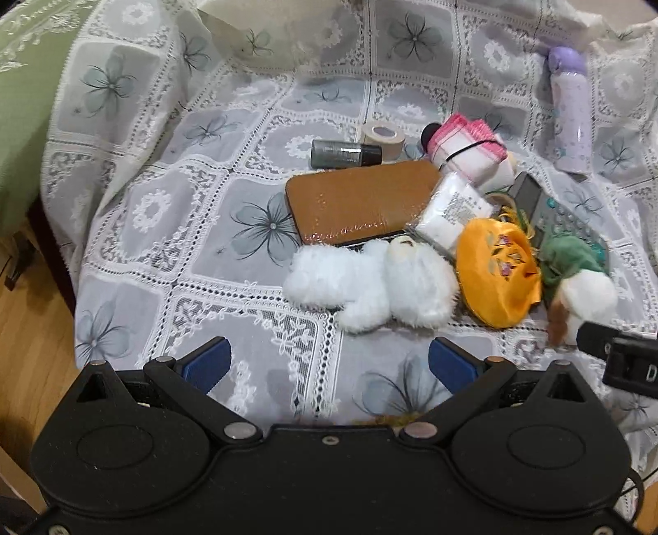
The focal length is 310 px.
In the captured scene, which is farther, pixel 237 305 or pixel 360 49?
pixel 360 49

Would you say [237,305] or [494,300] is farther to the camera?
[237,305]

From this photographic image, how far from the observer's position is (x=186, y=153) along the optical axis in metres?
0.296

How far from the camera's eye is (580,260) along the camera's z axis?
166mm

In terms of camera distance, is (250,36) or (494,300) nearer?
(494,300)

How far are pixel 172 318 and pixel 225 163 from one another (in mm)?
168

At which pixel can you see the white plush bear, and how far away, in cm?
(370, 284), 18.8 cm

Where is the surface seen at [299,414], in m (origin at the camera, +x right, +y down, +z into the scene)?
(-0.020, 0.088, 0.171)

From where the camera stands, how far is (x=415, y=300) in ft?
0.571

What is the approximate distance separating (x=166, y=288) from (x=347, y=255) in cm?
14.1

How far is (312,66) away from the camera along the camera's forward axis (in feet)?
1.272

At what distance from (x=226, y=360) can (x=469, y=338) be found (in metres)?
0.155

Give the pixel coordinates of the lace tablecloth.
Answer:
[164,206]

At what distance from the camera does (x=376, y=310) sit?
18.5cm

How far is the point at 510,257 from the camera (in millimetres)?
175

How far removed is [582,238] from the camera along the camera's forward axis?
9.73 inches

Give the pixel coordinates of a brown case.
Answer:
[362, 202]

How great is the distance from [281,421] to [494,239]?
0.177 m

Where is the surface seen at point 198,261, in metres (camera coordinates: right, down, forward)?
(-0.105, -0.006, 0.225)

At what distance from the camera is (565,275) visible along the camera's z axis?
0.575 ft
